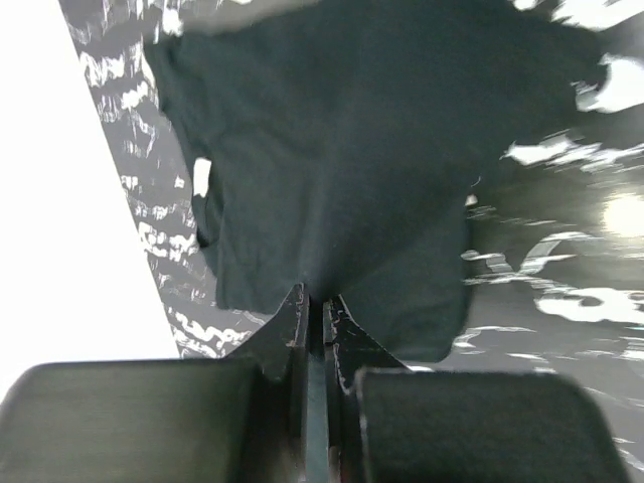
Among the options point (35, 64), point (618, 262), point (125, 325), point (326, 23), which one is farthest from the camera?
point (125, 325)

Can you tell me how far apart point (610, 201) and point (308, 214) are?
206 mm

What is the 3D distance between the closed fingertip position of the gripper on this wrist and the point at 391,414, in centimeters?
10.9

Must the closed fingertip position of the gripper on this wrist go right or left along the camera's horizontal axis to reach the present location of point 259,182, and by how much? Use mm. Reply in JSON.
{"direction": "left", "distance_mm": 56}

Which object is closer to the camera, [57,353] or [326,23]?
[326,23]

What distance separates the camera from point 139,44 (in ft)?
1.243

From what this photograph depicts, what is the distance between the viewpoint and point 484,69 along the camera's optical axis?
21.6 centimetres

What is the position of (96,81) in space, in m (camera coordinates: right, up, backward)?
(-0.262, 0.189, -0.447)

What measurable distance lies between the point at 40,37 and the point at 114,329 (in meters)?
0.361

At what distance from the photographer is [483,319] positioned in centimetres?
28.9

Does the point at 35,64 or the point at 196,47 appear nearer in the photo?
the point at 196,47

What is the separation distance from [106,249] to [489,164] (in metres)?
0.478

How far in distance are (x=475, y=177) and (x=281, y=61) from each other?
0.169 m

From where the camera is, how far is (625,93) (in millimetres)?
192

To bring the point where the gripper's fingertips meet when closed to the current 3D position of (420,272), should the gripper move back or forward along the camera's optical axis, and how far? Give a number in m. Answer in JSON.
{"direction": "forward", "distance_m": 0.134}

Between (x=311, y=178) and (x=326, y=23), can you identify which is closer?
(x=326, y=23)

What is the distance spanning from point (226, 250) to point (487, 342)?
26.6 cm

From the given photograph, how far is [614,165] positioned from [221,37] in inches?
11.43

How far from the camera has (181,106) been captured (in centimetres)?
37.3

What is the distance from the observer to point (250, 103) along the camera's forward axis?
329mm

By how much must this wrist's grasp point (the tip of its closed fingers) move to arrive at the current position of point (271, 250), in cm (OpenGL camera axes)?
(-4.7, 1.5, -21.9)

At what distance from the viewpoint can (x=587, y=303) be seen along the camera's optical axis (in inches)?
9.56

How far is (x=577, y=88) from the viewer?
202mm

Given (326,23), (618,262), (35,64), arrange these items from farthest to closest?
(35,64) > (326,23) > (618,262)

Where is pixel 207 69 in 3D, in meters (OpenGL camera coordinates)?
(-0.100, 0.151, -0.337)

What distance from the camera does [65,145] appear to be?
45.7cm

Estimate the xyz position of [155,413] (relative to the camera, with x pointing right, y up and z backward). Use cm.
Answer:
(-1.5, -1.5, -3.4)
